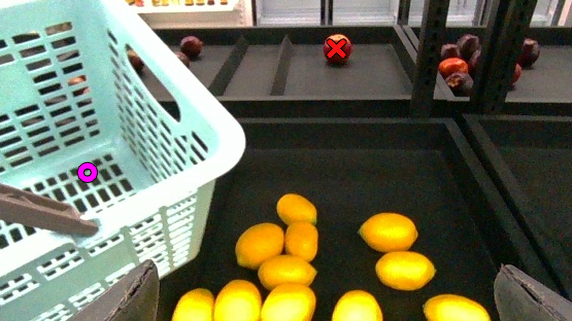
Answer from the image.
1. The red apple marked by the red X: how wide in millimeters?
96
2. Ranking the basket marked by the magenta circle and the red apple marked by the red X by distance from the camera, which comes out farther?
red apple
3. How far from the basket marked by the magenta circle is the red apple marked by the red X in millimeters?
1033
